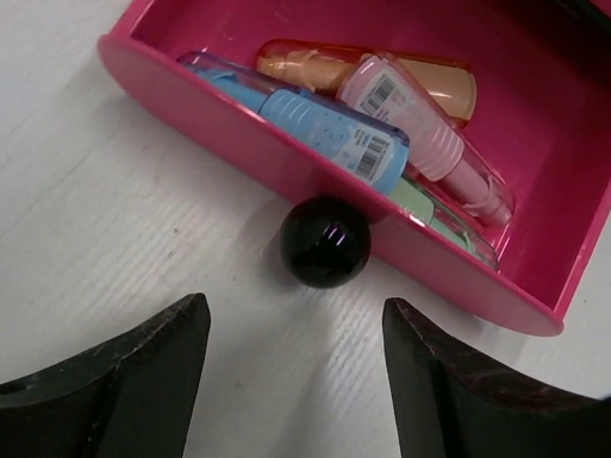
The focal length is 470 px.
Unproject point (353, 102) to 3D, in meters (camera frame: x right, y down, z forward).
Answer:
(0.016, -0.041, 0.156)

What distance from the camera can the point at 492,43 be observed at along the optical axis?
0.203 meters

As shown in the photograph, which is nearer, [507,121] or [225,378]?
[225,378]

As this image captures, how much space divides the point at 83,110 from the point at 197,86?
0.197 feet

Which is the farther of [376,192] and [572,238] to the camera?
[572,238]

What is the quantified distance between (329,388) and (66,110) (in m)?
0.134

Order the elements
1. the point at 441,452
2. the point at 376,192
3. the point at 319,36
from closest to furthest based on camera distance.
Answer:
1. the point at 441,452
2. the point at 376,192
3. the point at 319,36

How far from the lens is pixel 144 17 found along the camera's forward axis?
0.440 feet

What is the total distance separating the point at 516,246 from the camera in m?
0.190

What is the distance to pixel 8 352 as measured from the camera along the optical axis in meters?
0.142

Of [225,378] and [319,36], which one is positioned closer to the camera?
[225,378]

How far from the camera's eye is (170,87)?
0.444ft

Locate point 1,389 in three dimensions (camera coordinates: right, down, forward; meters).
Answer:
(-0.050, 0.027, 0.075)

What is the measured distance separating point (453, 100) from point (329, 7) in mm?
61

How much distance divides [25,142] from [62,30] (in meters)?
0.043

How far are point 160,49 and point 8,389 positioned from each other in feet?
0.378

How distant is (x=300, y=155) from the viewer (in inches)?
5.25

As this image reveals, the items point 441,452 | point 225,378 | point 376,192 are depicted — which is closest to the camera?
point 441,452

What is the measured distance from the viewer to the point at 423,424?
0.299ft

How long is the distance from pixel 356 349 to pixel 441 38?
13.3 centimetres

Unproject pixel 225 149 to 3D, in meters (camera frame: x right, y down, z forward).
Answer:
(-0.027, -0.027, 0.161)

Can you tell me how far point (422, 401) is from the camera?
0.092 m

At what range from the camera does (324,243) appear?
0.469ft
